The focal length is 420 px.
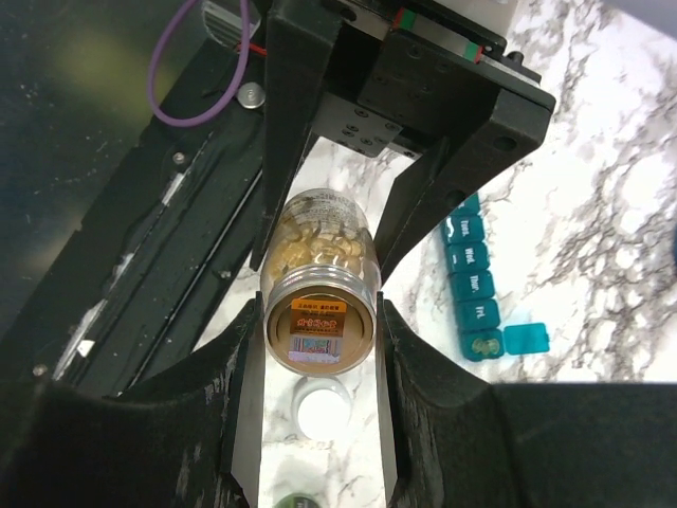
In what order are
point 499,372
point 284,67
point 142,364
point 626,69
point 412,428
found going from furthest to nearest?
point 626,69 → point 499,372 → point 142,364 → point 284,67 → point 412,428

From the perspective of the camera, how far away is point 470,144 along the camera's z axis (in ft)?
0.472

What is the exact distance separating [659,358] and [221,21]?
600 millimetres

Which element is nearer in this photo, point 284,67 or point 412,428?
point 412,428

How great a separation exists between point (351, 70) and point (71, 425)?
0.492 ft

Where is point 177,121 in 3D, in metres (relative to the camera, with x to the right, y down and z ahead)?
(-0.160, -0.132, 0.402)

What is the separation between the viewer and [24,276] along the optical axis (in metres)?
0.394

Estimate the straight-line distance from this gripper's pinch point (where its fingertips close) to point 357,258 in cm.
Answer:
2.6

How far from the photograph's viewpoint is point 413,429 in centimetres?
6.4

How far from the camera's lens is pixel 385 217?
0.211m

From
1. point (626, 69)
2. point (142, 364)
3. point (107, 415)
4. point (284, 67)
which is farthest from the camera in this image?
point (626, 69)

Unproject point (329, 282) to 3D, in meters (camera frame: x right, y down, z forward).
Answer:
(-0.004, 0.009, 0.138)

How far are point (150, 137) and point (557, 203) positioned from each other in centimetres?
44.4

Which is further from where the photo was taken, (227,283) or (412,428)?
(227,283)

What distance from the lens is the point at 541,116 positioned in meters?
0.134

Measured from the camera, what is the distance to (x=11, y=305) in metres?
0.388

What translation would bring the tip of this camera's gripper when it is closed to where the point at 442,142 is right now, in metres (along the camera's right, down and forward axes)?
(0.047, -0.066, 0.018)

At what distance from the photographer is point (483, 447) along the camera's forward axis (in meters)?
0.043

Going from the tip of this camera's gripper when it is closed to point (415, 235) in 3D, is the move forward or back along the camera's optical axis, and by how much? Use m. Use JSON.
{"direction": "forward", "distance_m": 0.033}

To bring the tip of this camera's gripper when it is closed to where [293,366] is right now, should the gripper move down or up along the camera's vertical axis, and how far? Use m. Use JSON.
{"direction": "down", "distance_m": 0.020}

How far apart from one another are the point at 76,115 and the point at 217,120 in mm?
143

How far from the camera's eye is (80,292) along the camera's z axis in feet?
1.300

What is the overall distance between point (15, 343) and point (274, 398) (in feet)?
0.810

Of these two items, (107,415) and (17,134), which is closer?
(107,415)

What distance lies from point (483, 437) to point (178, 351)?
0.404m

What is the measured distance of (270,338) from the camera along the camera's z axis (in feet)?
0.414

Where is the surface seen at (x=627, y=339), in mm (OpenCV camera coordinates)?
(306, 89, 439)
